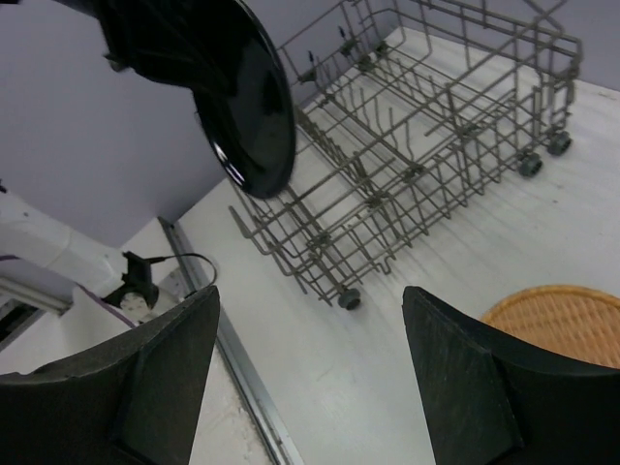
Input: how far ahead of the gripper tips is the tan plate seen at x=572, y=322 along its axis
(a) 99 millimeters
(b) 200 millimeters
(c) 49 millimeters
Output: a
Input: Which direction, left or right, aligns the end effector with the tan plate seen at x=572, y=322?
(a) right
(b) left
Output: a
